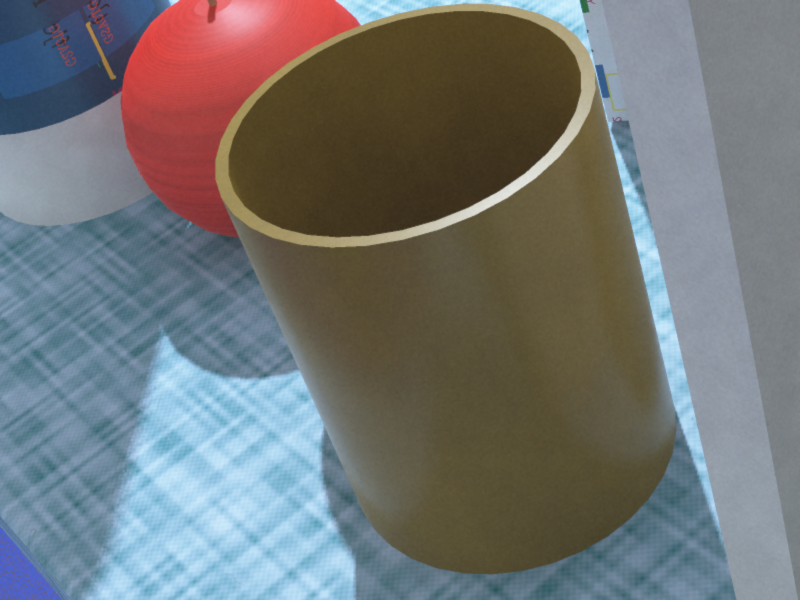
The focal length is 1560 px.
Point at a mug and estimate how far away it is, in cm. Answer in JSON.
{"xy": [474, 314], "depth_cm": 32.2}
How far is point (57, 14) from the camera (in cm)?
49.2
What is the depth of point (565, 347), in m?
0.337
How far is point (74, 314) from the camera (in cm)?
50.1
